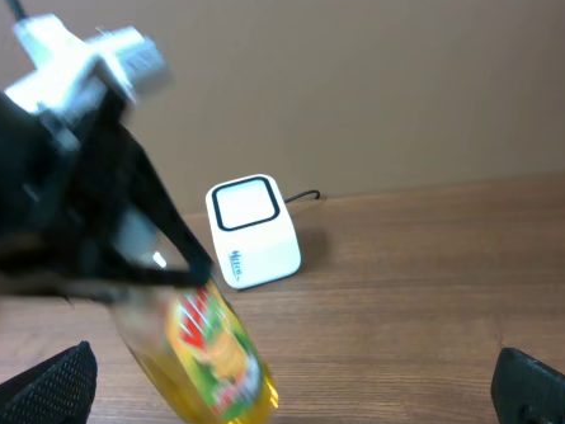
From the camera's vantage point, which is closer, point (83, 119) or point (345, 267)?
point (83, 119)

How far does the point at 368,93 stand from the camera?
1.794 feet

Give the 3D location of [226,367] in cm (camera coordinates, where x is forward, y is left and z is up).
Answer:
(19.6, 2.6, -7.4)

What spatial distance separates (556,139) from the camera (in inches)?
20.80

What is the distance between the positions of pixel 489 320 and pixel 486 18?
0.351 meters

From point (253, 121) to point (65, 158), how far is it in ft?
1.547

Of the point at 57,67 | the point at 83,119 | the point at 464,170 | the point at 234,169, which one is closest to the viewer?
the point at 83,119

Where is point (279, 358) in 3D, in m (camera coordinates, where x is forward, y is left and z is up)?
(0.357, 0.002, -0.128)

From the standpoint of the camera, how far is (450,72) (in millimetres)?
514

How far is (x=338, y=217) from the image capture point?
57.3 cm

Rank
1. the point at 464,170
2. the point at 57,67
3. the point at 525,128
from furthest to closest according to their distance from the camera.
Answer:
the point at 464,170 → the point at 525,128 → the point at 57,67

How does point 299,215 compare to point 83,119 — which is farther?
point 299,215

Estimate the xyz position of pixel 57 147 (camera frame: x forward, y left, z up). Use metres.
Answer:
(0.147, 0.079, 0.023)

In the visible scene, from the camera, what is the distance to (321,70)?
1.787ft

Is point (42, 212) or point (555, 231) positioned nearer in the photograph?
point (42, 212)

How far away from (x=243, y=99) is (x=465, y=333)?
416 millimetres

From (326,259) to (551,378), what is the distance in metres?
0.412

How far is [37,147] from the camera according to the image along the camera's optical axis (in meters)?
0.147

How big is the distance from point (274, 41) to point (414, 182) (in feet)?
0.909

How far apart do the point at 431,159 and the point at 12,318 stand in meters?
0.586

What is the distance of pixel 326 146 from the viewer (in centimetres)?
59.6

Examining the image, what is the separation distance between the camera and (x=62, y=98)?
0.567 feet

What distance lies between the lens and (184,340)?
0.611 feet
